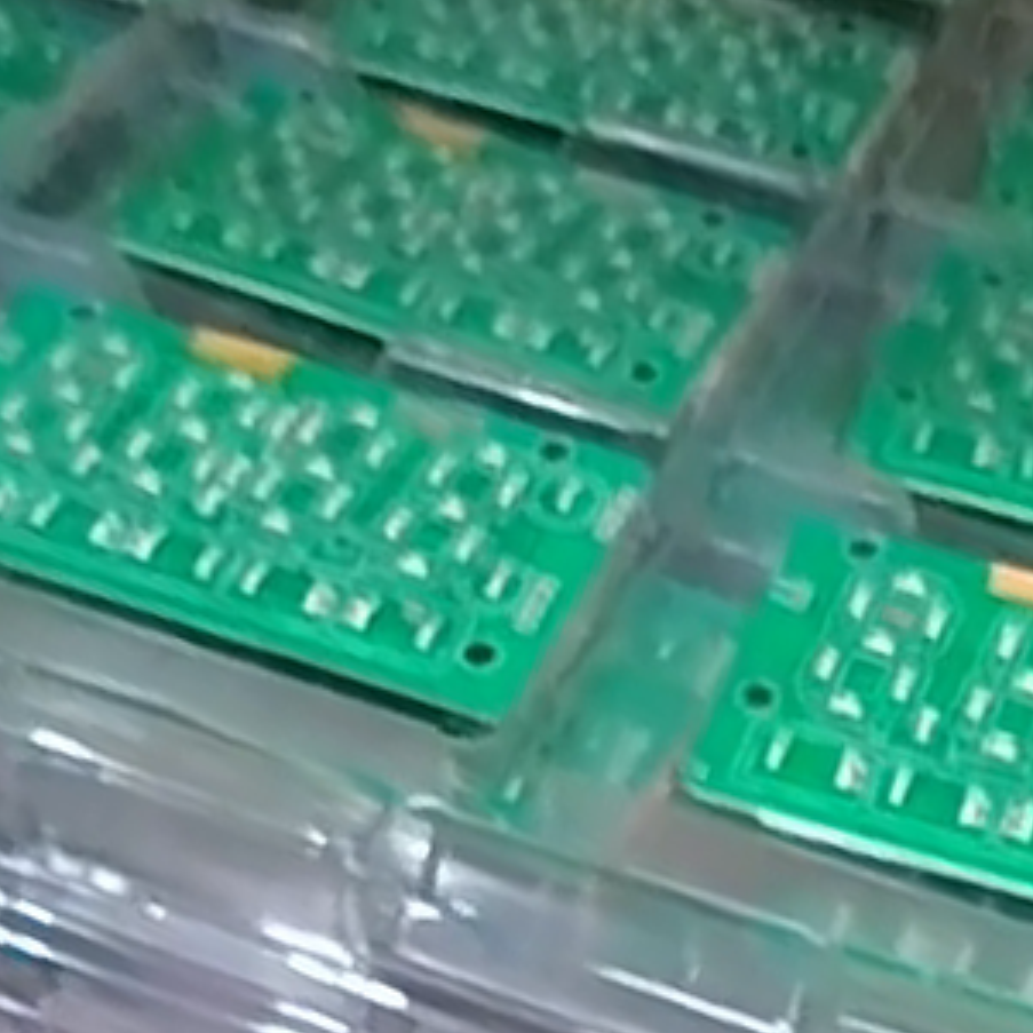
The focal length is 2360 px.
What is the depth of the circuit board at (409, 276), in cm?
35.3
